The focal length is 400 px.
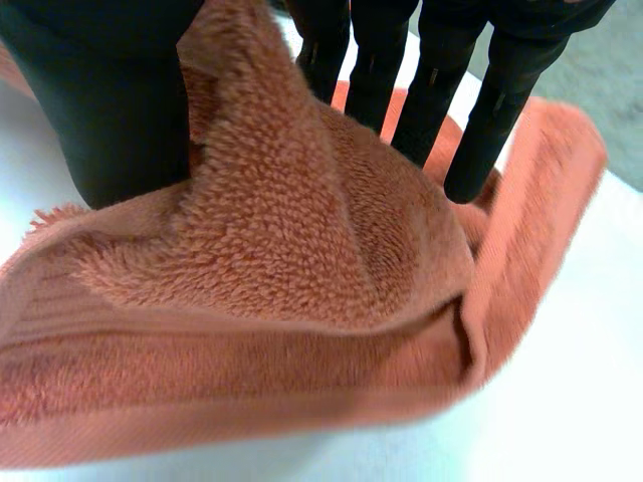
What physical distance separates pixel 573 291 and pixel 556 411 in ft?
0.379

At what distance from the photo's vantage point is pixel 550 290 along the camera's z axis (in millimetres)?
275

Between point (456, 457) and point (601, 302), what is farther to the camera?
point (601, 302)

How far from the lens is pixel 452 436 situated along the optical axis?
0.171 meters

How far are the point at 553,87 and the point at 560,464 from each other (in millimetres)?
546

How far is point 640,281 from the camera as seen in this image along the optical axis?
1.110ft

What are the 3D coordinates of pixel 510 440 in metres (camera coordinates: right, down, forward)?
(0.089, 0.093, 0.181)

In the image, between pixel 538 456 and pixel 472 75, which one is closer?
pixel 538 456

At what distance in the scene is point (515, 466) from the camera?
0.172 metres

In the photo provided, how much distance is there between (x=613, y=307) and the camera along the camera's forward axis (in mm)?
291

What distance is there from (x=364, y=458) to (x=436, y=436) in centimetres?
3.6

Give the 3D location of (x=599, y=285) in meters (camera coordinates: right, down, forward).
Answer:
(0.219, 0.037, 0.305)

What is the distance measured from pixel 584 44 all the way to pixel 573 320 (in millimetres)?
449

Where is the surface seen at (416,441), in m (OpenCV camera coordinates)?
(0.041, 0.085, 0.164)

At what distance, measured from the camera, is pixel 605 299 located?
29.4cm

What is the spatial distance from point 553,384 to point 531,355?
0.056 feet

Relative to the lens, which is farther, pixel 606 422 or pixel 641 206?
pixel 641 206

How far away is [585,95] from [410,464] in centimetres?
58.1

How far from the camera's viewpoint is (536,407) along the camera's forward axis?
199 mm

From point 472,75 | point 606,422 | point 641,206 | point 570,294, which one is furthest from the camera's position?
point 472,75

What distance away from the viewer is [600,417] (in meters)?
0.210

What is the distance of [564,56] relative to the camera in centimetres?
54.1

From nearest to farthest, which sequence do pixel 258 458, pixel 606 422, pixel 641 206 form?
pixel 258 458, pixel 606 422, pixel 641 206
